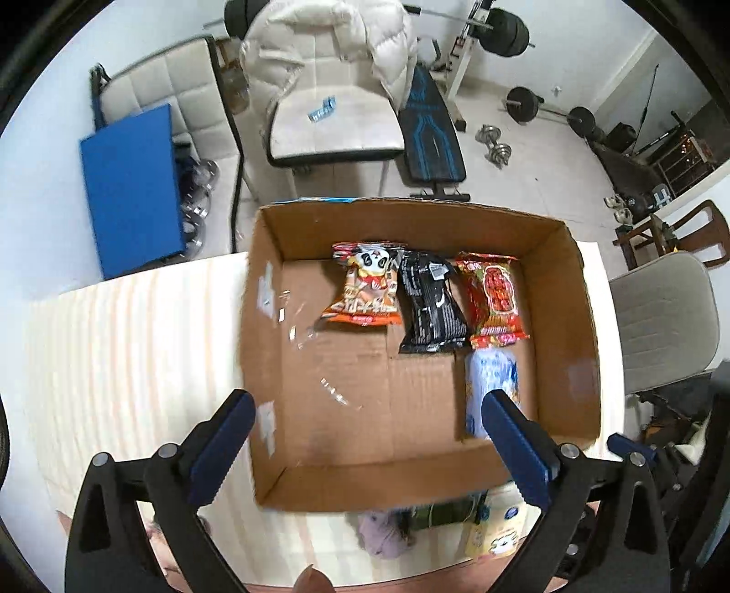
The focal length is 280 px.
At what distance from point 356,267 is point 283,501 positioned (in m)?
0.224

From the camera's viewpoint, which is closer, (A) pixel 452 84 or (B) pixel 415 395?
(B) pixel 415 395

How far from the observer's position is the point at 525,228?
0.901 ft

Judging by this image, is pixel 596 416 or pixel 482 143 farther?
pixel 482 143

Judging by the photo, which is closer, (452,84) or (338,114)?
(338,114)

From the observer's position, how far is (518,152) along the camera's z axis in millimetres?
1400

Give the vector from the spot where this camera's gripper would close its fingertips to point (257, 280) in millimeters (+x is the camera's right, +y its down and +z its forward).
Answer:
(-99, -62, 107)

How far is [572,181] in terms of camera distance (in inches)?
55.46

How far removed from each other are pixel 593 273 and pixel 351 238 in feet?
1.482

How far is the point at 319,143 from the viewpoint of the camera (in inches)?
30.02

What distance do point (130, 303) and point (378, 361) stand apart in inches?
14.91

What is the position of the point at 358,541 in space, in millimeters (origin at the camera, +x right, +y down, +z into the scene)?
(-11, 293, 265)

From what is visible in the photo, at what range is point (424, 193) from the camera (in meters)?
1.211

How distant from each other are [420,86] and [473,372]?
1638 mm

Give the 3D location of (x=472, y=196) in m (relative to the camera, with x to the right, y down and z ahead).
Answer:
(0.520, -0.562, 1.240)

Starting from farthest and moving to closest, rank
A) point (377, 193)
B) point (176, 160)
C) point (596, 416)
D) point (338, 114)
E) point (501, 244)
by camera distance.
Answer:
point (377, 193), point (338, 114), point (176, 160), point (501, 244), point (596, 416)

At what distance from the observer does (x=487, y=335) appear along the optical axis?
0.286m

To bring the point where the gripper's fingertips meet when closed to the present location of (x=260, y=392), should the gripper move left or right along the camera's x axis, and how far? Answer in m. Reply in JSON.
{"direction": "left", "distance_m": 0.094}

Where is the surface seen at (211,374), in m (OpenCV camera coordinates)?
(-0.194, 0.080, 0.305)

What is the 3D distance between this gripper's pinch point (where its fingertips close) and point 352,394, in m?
0.177

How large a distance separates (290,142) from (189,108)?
1.199ft

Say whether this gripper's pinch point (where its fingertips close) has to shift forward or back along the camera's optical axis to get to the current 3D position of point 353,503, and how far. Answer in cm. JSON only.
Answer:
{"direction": "forward", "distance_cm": 4.7}

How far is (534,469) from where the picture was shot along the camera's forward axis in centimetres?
6.6

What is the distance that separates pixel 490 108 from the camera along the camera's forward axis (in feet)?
4.953

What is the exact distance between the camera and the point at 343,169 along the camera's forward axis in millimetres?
1199

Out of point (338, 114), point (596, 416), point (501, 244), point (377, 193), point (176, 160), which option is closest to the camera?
point (596, 416)

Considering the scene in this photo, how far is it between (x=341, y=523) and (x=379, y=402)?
0.170 meters
